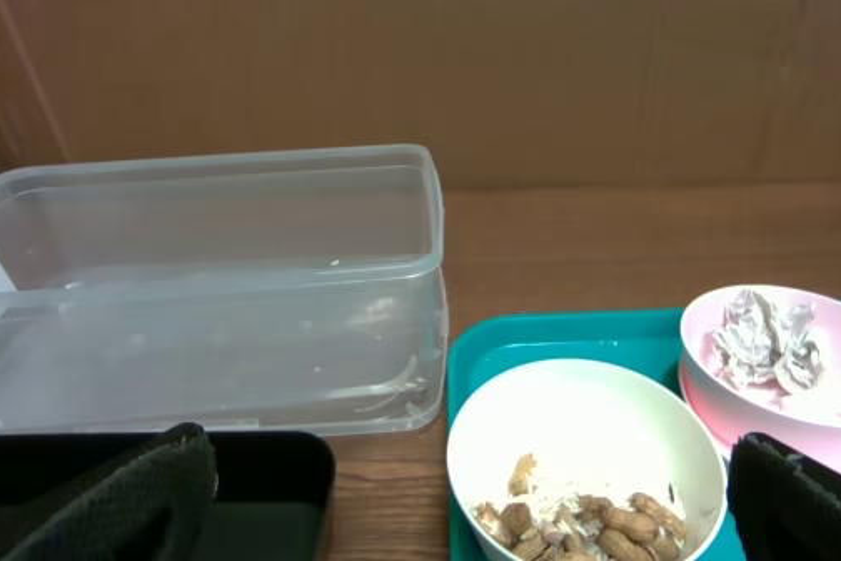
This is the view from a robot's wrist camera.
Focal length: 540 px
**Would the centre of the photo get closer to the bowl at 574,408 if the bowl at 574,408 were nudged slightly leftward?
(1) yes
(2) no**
1

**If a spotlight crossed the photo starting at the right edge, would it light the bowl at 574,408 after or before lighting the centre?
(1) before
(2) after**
1

